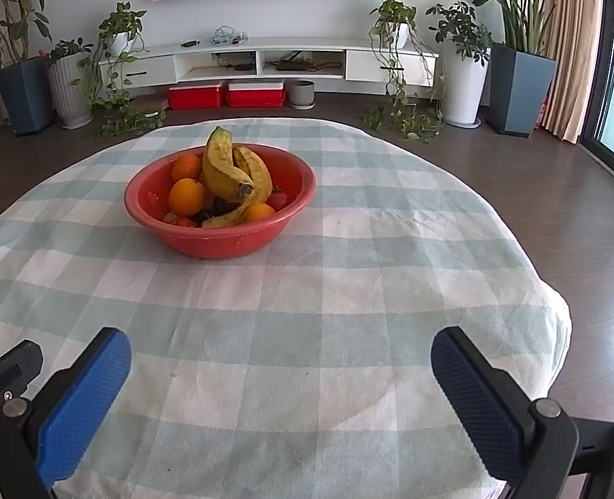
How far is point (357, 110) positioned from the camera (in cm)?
206.0

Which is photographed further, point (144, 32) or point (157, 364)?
point (144, 32)

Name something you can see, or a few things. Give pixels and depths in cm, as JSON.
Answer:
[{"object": "dark wood floor", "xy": [577, 193], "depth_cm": 149.0}, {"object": "low white media console", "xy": [267, 62], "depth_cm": 200.7}]

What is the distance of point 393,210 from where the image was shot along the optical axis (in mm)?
417

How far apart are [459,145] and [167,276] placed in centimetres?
184.5

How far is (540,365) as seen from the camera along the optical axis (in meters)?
0.245

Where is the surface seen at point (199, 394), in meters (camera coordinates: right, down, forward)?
(-0.073, 0.102, 0.233)

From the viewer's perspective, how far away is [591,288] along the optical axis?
1002mm

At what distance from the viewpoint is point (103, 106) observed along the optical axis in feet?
6.686

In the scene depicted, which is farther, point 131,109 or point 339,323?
point 131,109

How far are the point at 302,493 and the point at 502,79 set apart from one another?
2312 mm

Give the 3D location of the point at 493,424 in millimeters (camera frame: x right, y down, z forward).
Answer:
(43, 41, 70)

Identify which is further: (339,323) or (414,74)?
(414,74)

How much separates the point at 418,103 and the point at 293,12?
37.13 inches

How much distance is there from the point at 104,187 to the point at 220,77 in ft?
5.724

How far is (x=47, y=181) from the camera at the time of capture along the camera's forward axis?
0.468 metres

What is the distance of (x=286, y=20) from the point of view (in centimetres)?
193.1

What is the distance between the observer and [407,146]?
1.735 m
